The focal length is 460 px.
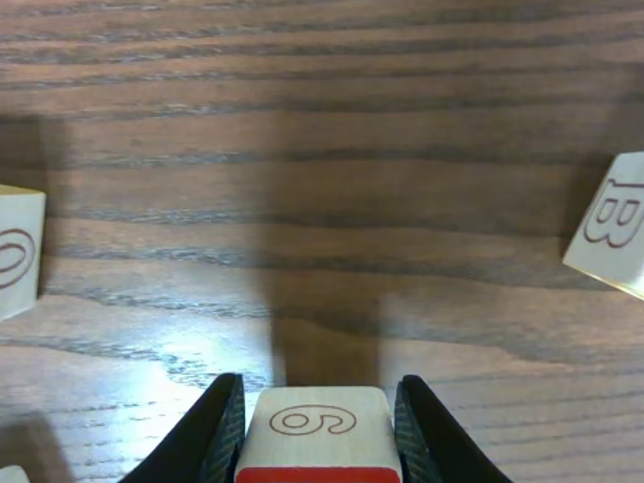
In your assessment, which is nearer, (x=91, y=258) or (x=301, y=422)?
(x=301, y=422)

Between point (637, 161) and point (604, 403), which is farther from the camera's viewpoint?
point (604, 403)

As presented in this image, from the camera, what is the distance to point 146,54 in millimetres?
113

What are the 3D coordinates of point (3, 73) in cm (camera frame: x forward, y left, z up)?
(11.3, 8.0, 4.2)

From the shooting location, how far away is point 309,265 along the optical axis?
0.395ft

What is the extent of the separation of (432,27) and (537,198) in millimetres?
50

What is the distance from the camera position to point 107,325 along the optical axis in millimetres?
122

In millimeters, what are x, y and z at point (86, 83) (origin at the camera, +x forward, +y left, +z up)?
(114, 59, 39)

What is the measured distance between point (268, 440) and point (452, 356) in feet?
0.198

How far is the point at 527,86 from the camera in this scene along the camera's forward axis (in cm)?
11.4

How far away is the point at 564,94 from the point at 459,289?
55 mm

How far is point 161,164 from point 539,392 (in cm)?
11.7

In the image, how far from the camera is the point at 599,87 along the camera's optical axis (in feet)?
0.376

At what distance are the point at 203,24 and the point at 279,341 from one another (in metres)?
0.082

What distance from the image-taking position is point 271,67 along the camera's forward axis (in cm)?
11.3

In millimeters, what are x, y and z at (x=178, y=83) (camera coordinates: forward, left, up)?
(114, 36, 39)

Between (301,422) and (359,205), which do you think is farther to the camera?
(359,205)

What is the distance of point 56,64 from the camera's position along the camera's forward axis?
4.44 inches

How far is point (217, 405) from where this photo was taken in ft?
0.257

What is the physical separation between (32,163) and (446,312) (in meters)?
0.114

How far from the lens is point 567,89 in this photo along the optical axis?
114mm
